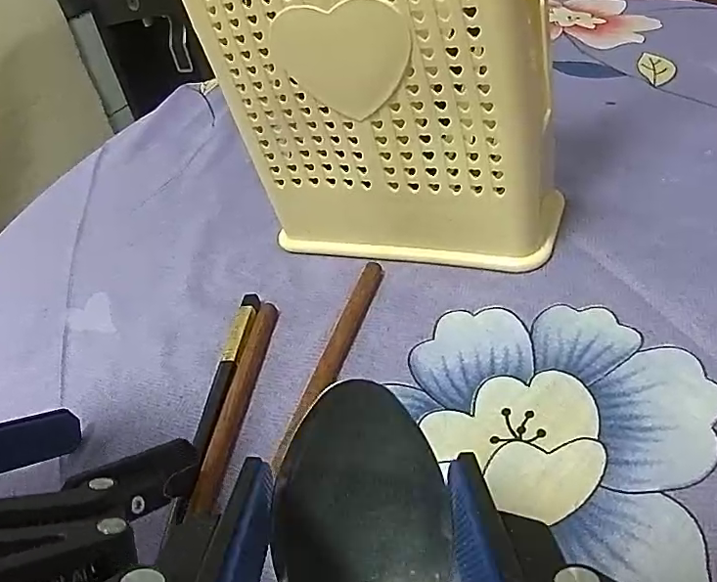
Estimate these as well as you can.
Operator: Estimate the camera's range to point <405, 448>. In centimetres, please. Roughly is fine. Tell me briefly.
Robot: The depth is 12 cm.
Operator: Depth reading at point <307, 224> (centimetres)? Roughly is fine. Tell me briefly.
Robot: Roughly 28 cm from the viewpoint.
Operator: Which of point <530, 359> and point <711, 530> is the camera farther from? Tell me briefly.
Robot: Point <530, 359> is further.
Operator: Checking: how far is point <414, 348> from my camera right now (centimetres)? Roughly is fine. Tell me briefly.
Robot: Somewhere near 22 cm.
Operator: Is point <510, 494> more remote from the camera than point <267, 168>?
Robot: nope
